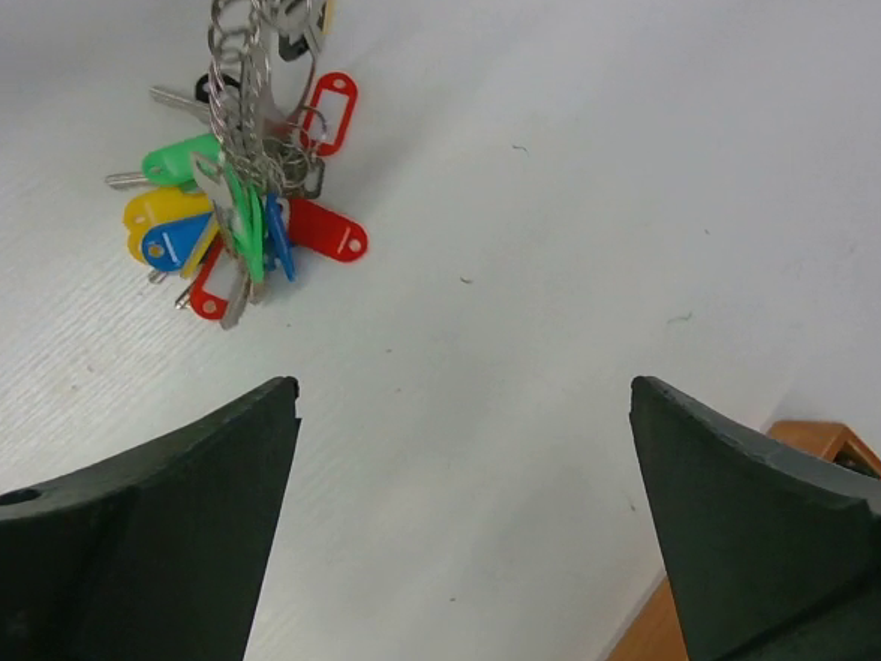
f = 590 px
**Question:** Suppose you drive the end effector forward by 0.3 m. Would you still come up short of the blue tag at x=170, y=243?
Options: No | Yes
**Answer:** No

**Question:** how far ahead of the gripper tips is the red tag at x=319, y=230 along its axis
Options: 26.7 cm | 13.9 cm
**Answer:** 13.9 cm

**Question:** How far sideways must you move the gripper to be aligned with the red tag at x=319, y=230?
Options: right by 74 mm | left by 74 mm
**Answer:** left by 74 mm

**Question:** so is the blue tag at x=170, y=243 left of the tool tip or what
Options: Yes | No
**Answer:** Yes

